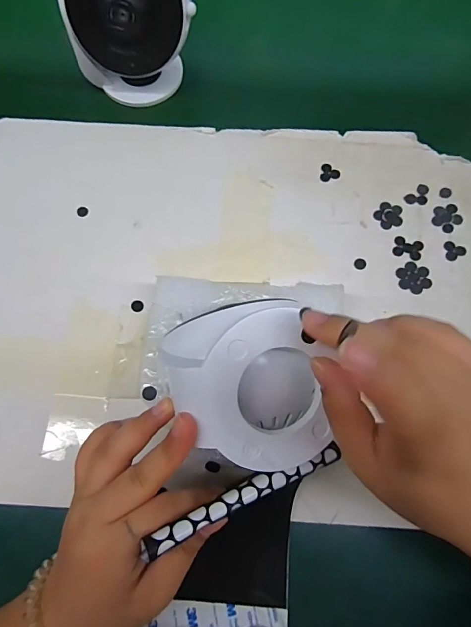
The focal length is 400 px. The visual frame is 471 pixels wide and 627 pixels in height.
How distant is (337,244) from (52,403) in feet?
0.914

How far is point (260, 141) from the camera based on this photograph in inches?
15.21

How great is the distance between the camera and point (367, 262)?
35.7cm

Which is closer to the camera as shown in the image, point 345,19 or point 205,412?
point 205,412

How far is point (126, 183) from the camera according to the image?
37.1 centimetres

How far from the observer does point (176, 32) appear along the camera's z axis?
1.167 ft

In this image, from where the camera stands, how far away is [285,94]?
1200 millimetres

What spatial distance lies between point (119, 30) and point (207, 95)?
95.2 centimetres

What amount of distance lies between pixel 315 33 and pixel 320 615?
127.2cm

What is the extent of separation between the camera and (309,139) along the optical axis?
38.7 cm

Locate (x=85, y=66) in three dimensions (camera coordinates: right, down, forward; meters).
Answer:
(-0.148, -0.243, 0.394)

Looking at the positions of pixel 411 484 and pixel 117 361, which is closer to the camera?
pixel 411 484

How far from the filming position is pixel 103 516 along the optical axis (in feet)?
0.632

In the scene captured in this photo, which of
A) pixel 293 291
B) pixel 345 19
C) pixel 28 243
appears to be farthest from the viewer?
pixel 345 19

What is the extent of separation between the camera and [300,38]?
1.110 metres

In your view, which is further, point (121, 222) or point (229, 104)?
point (229, 104)

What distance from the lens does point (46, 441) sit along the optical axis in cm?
30.4

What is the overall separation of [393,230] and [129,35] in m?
0.286

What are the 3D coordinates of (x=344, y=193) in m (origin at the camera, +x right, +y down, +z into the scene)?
(0.101, -0.111, 0.377)

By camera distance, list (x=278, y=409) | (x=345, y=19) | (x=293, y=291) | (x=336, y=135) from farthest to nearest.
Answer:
1. (x=345, y=19)
2. (x=336, y=135)
3. (x=293, y=291)
4. (x=278, y=409)

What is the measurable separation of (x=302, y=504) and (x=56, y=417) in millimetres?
204

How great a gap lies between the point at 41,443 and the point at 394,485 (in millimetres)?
261

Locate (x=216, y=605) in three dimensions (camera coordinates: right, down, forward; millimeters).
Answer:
(-14, 207, 272)
